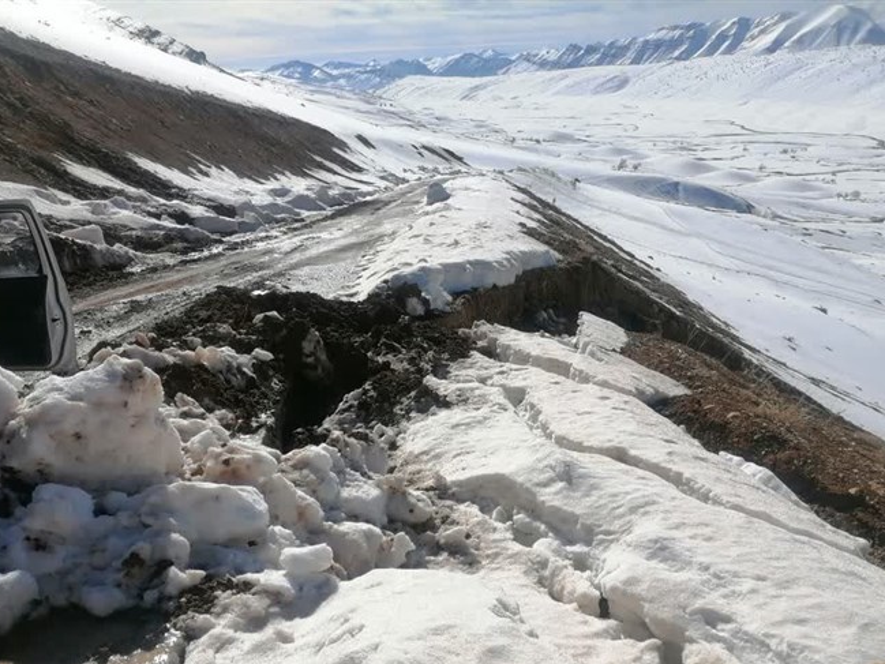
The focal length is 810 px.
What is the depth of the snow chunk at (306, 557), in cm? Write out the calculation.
Edges: (278, 563), (333, 557)
Physical size ≈ 32.7 cm
Apparent size = √((333 − 278)² + (563 − 557)²) = 55 px
Depth = focal length × physical size / apparent size = 810 × 32.7 / 55 = 481.6 cm
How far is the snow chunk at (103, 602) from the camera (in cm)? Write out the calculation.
Edges: (78, 602), (129, 601)
Physical size ≈ 27.5 cm
Apparent size = √((129 − 78)² + (602 − 601)²) = 51 px
Depth = focal length × physical size / apparent size = 810 × 27.5 / 51 = 436.8 cm
